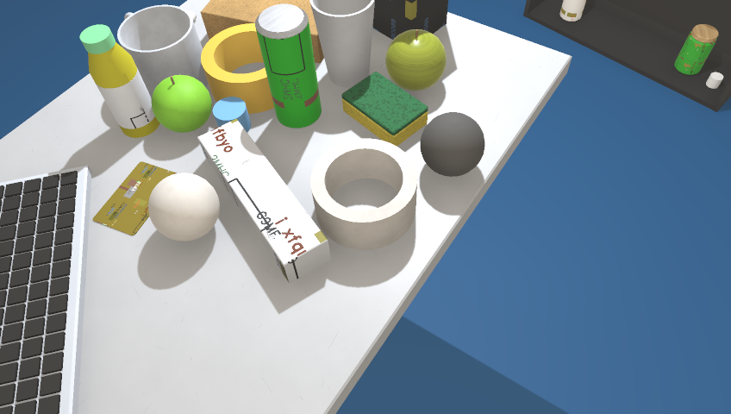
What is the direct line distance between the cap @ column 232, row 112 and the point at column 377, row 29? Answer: roughly 9.4 inches
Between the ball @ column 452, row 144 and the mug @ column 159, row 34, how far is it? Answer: roughly 15.8 inches
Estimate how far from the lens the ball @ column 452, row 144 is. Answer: roughly 22.1 inches
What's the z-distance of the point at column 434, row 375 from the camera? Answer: roughly 45.3 inches
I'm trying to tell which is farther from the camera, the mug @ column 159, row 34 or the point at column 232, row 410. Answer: the mug @ column 159, row 34
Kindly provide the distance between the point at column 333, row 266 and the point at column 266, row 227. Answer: roughly 2.9 inches
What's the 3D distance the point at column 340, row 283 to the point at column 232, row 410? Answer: roughly 5.7 inches
